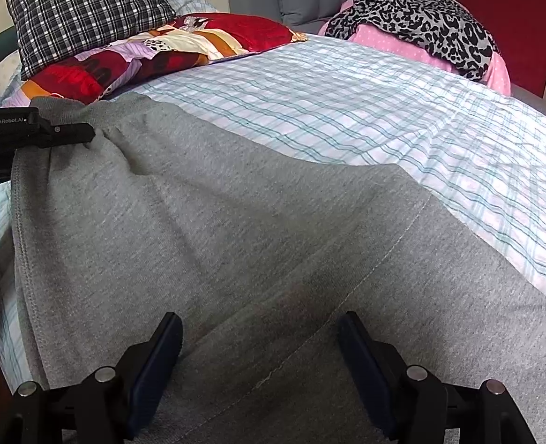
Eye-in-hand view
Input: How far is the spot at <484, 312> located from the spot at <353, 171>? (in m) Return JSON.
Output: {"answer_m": 0.144}
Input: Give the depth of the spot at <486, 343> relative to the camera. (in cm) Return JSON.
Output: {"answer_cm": 9.8}
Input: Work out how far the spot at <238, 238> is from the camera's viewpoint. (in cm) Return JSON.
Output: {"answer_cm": 16.6}
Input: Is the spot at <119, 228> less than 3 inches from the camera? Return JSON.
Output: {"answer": false}
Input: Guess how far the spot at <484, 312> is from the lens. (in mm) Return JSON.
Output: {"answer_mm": 108}
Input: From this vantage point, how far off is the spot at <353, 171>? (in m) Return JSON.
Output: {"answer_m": 0.219}
